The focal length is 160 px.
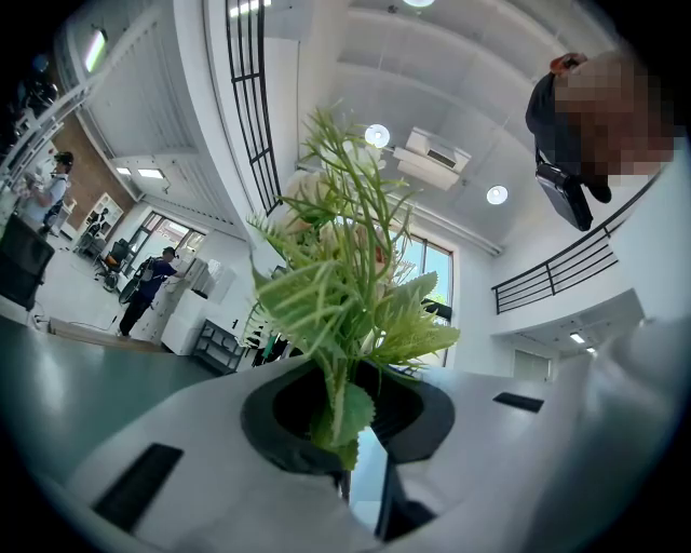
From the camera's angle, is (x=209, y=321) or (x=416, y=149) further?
(x=416, y=149)

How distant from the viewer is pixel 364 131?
329.0cm

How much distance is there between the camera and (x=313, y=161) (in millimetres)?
4144

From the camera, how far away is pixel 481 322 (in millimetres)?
3372

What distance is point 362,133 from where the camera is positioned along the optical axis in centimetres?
331.0

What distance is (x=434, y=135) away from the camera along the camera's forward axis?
2709mm

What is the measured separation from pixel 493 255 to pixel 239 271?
7.109 meters

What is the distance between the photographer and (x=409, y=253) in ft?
13.818

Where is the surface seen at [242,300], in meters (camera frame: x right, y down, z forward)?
(-1.882, 0.446, 2.771)

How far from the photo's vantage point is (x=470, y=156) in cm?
272.7

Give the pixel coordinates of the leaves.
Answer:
(343, 297)

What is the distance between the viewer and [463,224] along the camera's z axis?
4.315 m

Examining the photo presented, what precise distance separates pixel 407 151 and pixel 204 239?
5.183m

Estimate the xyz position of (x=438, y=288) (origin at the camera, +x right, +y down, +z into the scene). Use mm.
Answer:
(2425, 311, 3886)

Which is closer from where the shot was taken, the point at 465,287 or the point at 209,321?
the point at 209,321

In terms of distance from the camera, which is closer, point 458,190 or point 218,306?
point 218,306

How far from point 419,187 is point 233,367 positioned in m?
6.153

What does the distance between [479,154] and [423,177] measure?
1677 millimetres
